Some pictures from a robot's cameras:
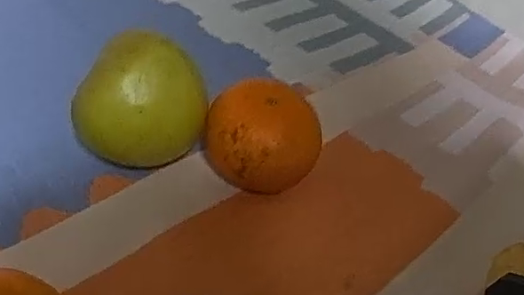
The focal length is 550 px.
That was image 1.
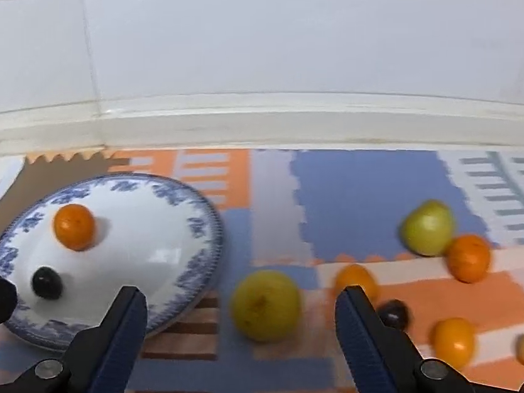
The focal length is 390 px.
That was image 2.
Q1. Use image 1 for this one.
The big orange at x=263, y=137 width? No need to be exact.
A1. From the image, the width of the big orange at x=263, y=137 is estimated at 42 mm.

